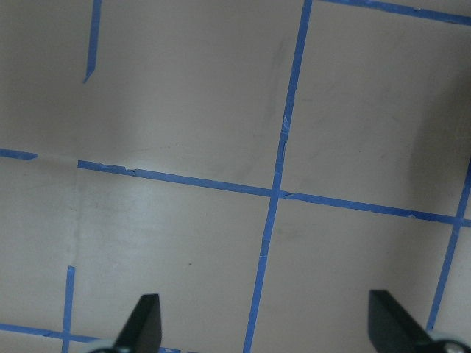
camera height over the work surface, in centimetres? 41.9 cm
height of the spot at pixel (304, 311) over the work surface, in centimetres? 0.0 cm
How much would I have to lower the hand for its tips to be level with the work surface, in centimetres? 27.0 cm
